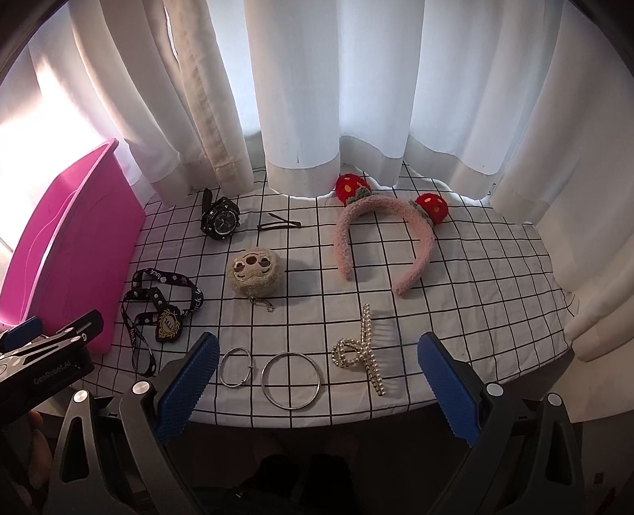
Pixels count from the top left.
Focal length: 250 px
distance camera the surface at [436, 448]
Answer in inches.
Approx. 28.6 in.
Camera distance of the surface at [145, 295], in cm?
Approx. 32.5 cm.
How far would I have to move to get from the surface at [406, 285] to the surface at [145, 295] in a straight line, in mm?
Approx. 392 mm.
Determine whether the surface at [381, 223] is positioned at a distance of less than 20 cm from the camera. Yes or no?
No.
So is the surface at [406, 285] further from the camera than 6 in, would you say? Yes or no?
Yes.
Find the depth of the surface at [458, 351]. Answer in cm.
Approx. 27.0 cm.
